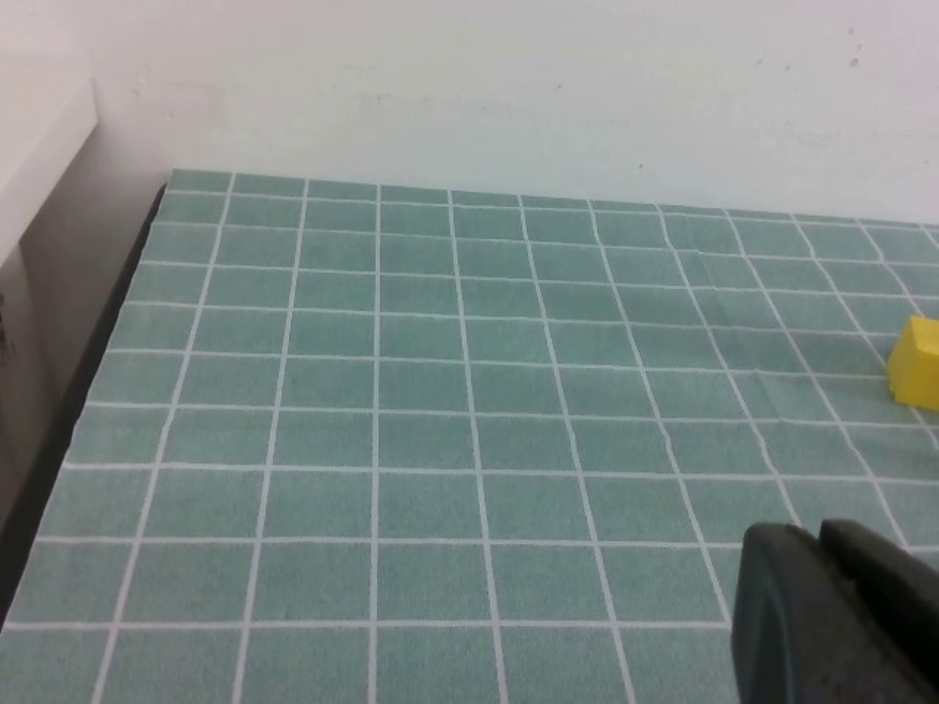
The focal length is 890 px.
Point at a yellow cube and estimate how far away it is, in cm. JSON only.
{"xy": [914, 358], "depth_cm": 47.7}
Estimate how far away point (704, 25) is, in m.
0.570
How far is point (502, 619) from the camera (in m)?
0.356
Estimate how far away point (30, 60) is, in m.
0.563
